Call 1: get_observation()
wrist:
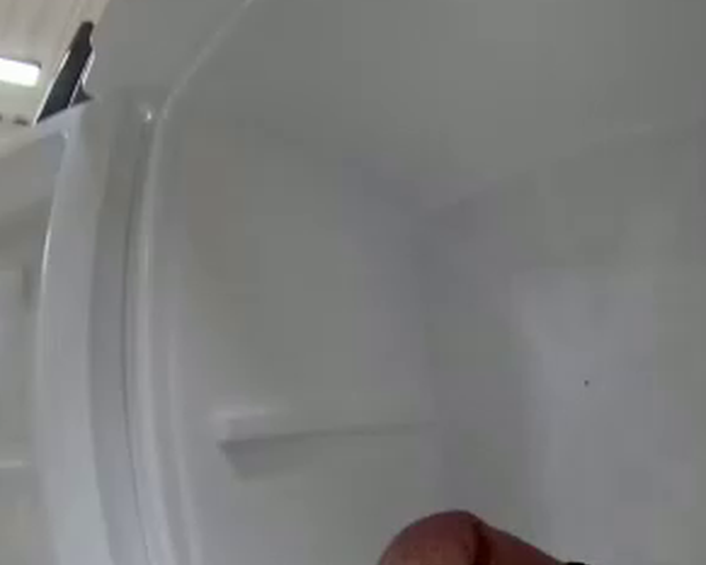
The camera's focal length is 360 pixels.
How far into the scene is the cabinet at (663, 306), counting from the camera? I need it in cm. About 14.6 centimeters
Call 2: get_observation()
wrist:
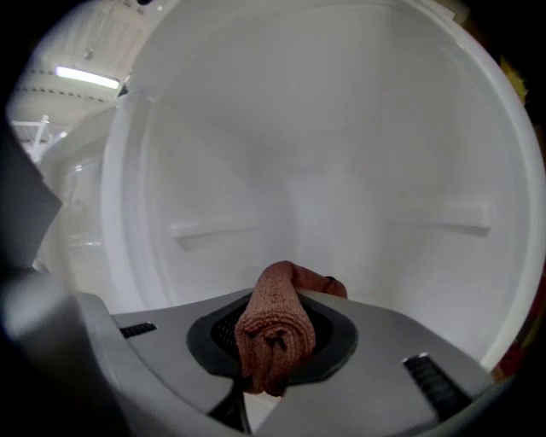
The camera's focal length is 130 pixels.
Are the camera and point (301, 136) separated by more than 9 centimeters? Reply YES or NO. YES
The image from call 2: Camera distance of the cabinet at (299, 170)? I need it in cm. About 19.6 centimeters
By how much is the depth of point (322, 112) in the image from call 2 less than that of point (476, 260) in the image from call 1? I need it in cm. 8.5 centimeters
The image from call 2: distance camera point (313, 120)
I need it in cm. About 15.8 centimeters
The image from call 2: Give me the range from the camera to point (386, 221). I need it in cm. About 14.7 centimeters
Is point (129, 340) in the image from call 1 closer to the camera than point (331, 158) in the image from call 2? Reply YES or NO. YES
